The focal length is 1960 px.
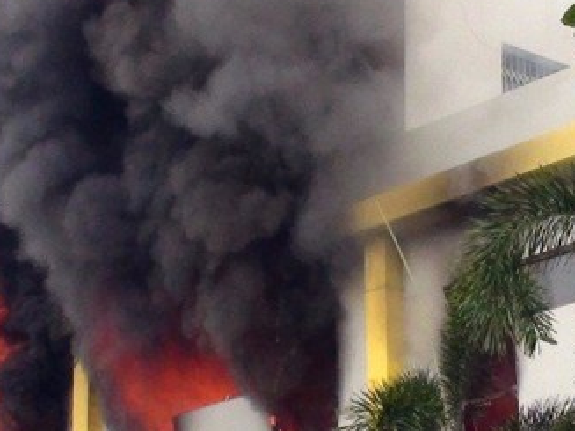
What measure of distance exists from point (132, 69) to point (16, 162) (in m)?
2.06

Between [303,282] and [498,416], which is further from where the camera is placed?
[303,282]

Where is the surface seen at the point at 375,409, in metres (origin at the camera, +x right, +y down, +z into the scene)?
(0.52, 1.15, 11.66)

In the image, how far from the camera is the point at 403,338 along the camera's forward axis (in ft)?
51.8

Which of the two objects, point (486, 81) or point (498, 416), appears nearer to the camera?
point (498, 416)

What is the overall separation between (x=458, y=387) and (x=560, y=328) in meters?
2.09

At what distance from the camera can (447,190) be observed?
49.8 ft

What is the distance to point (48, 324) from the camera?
21.3 metres

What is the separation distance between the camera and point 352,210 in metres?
16.3

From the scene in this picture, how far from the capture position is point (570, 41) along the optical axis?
17956mm

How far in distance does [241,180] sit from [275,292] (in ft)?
3.66

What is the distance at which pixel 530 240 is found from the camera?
33.5 ft

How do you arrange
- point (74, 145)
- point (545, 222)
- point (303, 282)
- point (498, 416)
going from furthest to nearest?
point (74, 145) → point (303, 282) → point (498, 416) → point (545, 222)

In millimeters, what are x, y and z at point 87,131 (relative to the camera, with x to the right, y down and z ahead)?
(-2125, -894, 21013)

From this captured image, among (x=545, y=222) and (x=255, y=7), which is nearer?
(x=545, y=222)

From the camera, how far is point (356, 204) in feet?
53.4

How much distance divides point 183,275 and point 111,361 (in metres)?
1.17

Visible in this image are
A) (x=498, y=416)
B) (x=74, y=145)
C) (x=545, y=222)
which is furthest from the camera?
(x=74, y=145)

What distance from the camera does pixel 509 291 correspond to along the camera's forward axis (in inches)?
397

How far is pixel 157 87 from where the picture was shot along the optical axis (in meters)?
19.7

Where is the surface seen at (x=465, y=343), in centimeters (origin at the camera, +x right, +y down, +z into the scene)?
(107, 78, 1182)

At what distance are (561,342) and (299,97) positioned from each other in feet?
16.2

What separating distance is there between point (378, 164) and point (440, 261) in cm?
159
